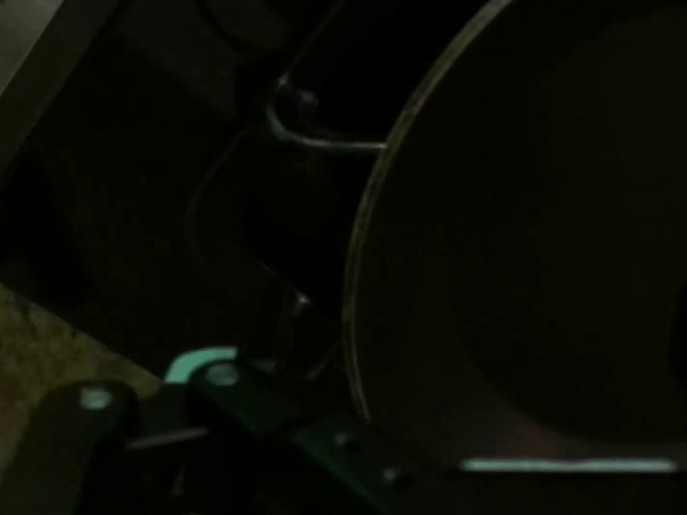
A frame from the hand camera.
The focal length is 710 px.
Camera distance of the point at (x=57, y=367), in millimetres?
287 mm
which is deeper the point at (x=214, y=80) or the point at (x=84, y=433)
the point at (x=214, y=80)
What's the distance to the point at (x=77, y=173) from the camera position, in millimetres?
251 mm
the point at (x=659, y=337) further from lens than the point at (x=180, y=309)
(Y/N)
N
